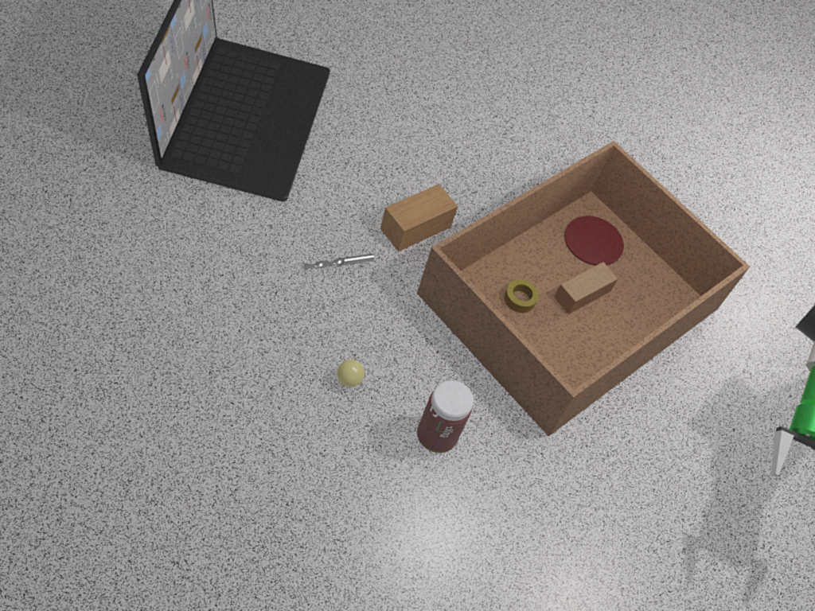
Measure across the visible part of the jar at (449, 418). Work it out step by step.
Real size: about 5.6 cm
Edges: (426, 407), (464, 425)
Size in the image = sqrt((464 - 426)^2 + (425 - 407)^2) = 42 px
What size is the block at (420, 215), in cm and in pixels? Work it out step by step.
Real size: about 12.1 cm
Edges: (383, 233), (453, 201)
Size in the image = sqrt((453 - 383)^2 + (233 - 201)^2) = 77 px
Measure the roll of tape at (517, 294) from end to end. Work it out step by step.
Real size: about 4.8 cm
Edges: (507, 289), (535, 303)
Size in the image = sqrt((535 - 507)^2 + (303 - 289)^2) = 31 px
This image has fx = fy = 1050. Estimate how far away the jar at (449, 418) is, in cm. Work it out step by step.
Distance = focal length * real size / size in the image = 1050 * 5.6 / 42 = 140.0 cm
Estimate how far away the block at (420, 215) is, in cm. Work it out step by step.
Distance = focal length * real size / size in the image = 1050 * 12.1 / 77 = 165.0 cm
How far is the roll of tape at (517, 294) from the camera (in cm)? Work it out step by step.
Distance = focal length * real size / size in the image = 1050 * 4.8 / 31 = 162.6 cm
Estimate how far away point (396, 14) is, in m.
1.973
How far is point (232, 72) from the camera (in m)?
1.798
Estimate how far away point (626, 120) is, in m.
1.924
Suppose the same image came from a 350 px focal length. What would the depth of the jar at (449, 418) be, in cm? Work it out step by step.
Distance = focal length * real size / size in the image = 350 * 5.6 / 42 = 46.7 cm
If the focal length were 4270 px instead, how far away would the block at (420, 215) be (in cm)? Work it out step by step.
Distance = focal length * real size / size in the image = 4270 * 12.1 / 77 = 671.0 cm
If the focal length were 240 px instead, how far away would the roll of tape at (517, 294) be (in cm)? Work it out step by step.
Distance = focal length * real size / size in the image = 240 * 4.8 / 31 = 37.2 cm
